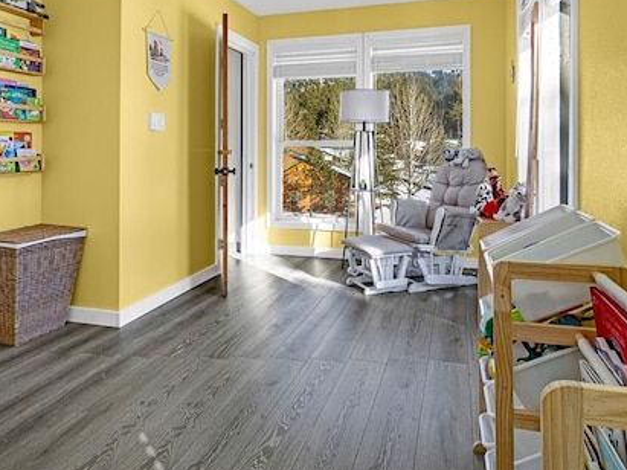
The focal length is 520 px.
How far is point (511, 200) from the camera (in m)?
2.85
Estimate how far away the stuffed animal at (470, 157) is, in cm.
434.2
